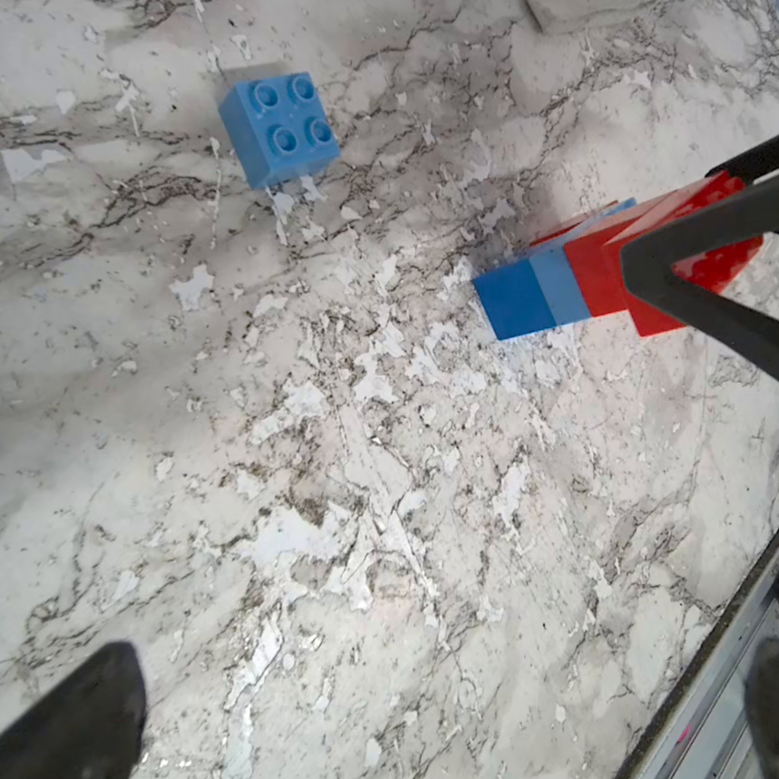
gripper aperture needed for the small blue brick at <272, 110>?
3.6 cm
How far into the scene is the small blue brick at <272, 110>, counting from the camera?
Somewhere near 22.0 cm.
